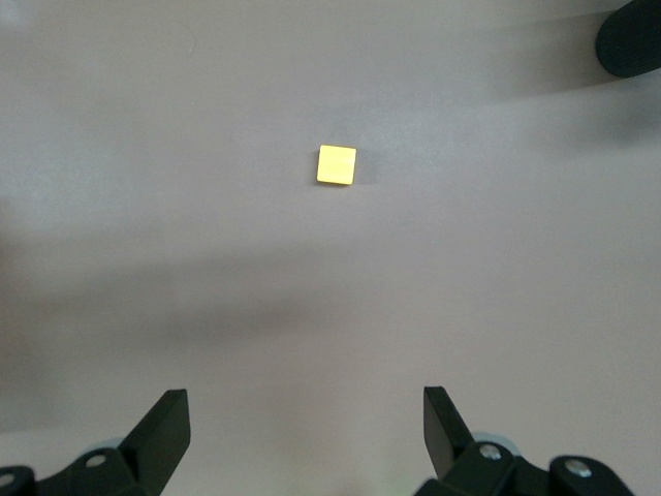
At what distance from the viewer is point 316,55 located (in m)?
0.576

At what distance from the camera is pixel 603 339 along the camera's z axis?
2.096ft

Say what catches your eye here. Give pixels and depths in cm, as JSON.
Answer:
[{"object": "block", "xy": [338, 163], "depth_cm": 56.2}]

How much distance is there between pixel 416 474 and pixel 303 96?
646mm

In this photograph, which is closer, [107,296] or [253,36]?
[253,36]

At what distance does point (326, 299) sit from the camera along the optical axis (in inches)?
24.91

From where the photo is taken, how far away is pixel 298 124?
592 millimetres

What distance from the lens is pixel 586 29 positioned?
0.567 metres

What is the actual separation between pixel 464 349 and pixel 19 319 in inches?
28.46

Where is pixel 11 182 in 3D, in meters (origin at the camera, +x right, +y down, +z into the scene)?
(-0.493, -0.103, 0.608)

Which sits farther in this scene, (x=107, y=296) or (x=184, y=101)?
(x=107, y=296)

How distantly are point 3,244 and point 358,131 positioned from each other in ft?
1.910

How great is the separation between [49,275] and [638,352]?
95.6cm

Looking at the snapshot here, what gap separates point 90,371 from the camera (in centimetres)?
65.5

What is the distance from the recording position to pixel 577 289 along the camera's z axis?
0.626m

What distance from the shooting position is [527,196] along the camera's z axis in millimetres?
605

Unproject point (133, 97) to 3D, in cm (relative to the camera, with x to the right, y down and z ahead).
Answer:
(-29.5, -22.5, 58.7)
